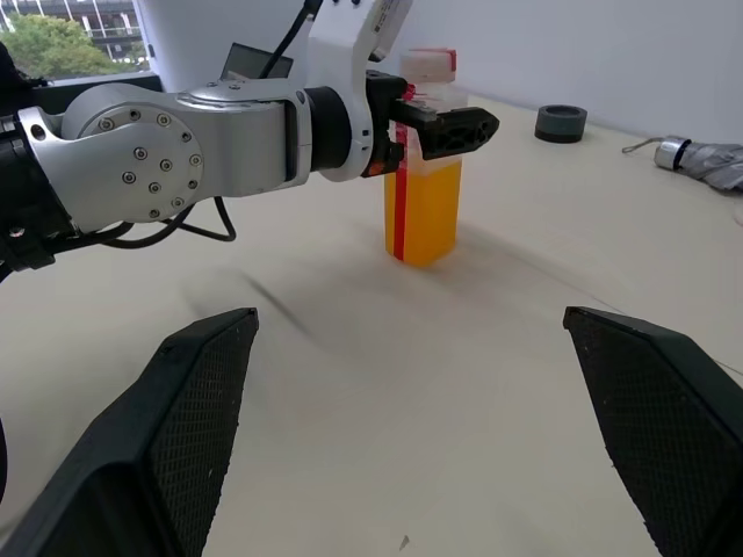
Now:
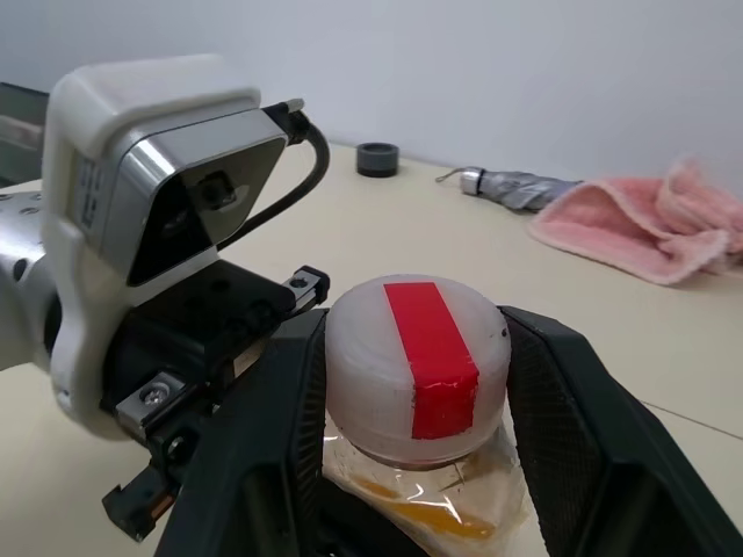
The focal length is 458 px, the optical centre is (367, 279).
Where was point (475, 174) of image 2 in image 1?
[675, 145]
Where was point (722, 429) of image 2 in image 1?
out of view
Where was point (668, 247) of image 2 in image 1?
out of view
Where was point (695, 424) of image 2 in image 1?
out of view
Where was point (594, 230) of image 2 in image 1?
out of view
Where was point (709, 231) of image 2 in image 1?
out of view
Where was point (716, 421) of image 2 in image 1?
out of view
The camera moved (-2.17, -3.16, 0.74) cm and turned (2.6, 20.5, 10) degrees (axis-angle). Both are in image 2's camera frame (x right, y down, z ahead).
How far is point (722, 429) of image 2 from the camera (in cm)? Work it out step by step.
In image 1: out of view, so can't triangulate
Depth: about 29.5 cm
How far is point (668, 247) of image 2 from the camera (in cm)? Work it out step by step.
In image 1: out of view, so can't triangulate
Depth: about 47.1 cm
